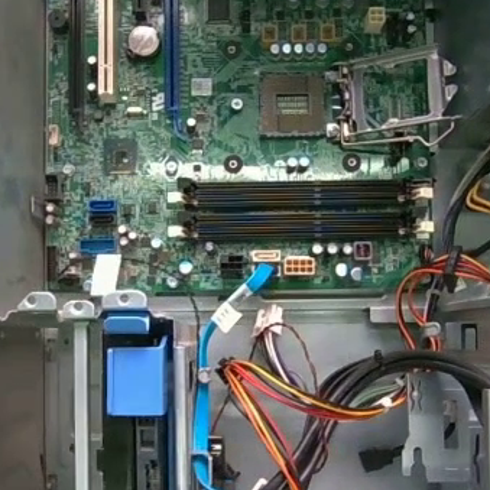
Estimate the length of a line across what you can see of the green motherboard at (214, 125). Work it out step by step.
Actual span ≈ 21.1 cm
Endpoints: (48, 125), (379, 125)
Span in pixels = 379 − 48 = 331 px
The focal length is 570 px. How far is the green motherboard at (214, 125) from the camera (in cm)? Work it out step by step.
Distance from the camera = focal length × actual span ÷ span in pixels = 570 × 21.1 ÷ 331 = 36.3 cm
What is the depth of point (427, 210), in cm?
36.0
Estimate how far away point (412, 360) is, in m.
0.31
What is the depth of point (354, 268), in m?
0.35
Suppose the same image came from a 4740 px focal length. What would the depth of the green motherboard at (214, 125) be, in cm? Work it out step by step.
Distance from the camera = focal length × actual span ÷ span in pixels = 4740 × 21.1 ÷ 331 = 302.2 cm
